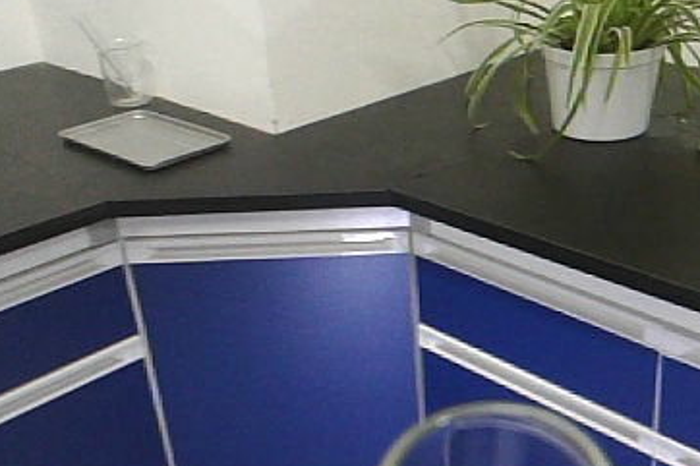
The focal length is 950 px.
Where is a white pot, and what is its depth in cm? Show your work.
Pixel: (613, 113)
Edge pixels: (550, 94), (654, 94)
Apparent span = 654 - 550 = 104 px
True span: about 14.5 cm
Depth = focal length * true span / apparent span = 950 * 14.5 / 104 = 132.5 cm
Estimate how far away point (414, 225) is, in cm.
124.4
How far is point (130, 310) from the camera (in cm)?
129.6
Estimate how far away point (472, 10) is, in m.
1.633
